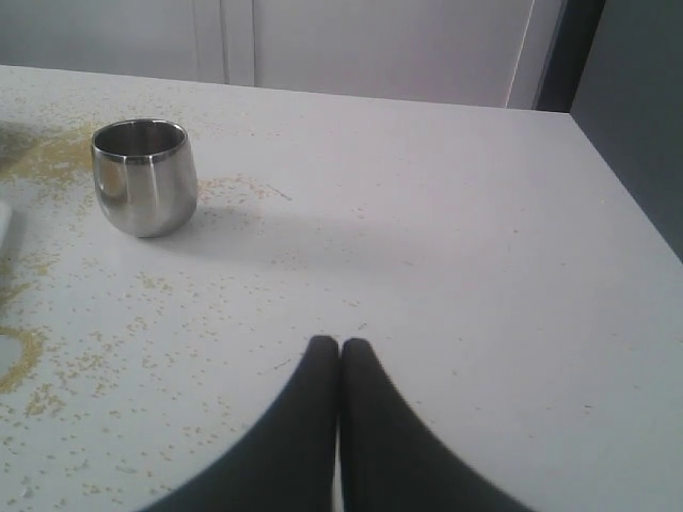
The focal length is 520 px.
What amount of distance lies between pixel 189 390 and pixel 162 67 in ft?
2.69

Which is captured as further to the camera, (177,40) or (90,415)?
(177,40)

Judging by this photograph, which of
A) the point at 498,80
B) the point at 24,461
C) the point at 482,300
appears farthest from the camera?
the point at 498,80

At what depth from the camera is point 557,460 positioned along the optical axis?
0.29m

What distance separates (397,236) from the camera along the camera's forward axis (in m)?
0.45

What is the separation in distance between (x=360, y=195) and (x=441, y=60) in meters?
0.52

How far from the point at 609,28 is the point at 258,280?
0.67 m

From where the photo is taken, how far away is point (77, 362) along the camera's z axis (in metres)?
0.33

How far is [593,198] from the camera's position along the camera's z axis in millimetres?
515

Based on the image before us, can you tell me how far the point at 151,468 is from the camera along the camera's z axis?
276 millimetres

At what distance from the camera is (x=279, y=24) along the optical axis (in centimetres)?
93.0

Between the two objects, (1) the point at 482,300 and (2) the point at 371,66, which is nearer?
(1) the point at 482,300

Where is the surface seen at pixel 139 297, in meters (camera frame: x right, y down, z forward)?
(-0.145, 0.044, 0.381)

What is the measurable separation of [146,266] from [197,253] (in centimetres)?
4.0

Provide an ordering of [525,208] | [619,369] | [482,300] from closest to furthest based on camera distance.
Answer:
[619,369] < [482,300] < [525,208]

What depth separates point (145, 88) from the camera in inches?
27.79

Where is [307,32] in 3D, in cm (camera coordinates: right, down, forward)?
(-5.7, -35.8, 93.1)

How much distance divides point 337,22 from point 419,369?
2.421 ft

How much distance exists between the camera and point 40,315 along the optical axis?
1.185ft

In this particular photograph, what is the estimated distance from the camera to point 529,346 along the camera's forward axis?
354 mm

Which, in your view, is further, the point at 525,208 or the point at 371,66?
the point at 371,66

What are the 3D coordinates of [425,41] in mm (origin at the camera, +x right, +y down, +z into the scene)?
(146, -335, 910)

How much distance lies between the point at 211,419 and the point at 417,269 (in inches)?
7.59
